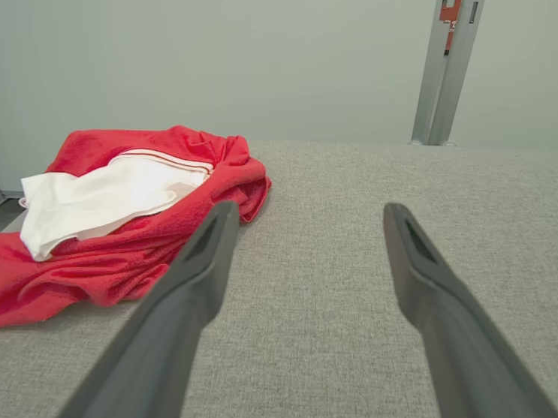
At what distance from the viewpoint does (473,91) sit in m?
0.664

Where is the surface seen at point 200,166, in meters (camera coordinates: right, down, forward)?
(-0.065, -0.035, 0.308)

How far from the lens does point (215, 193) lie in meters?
0.251

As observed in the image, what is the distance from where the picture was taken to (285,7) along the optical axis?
2.021 ft

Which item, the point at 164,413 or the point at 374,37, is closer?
the point at 164,413

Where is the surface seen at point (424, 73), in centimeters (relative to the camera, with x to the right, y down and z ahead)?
(27.1, -25.3, 65.4)

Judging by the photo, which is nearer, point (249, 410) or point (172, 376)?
point (172, 376)

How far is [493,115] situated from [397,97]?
0.634 ft

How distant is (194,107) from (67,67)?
250 millimetres

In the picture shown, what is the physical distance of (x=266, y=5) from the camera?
2.023 ft

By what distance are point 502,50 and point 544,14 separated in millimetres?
82

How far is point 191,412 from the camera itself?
0.185 meters

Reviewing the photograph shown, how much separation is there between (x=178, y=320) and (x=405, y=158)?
1.201 ft

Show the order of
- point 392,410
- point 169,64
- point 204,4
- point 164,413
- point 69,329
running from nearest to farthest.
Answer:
point 164,413 < point 392,410 < point 69,329 < point 204,4 < point 169,64

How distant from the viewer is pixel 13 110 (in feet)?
2.527

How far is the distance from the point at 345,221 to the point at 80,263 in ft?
0.615

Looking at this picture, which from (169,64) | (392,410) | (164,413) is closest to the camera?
(164,413)

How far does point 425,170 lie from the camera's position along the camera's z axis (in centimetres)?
36.6

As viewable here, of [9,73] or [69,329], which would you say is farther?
[9,73]

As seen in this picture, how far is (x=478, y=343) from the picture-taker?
0.204ft

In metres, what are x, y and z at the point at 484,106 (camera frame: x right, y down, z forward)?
(0.398, -0.199, 0.676)

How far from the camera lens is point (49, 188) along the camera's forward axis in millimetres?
255

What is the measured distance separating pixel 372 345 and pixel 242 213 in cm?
13.5
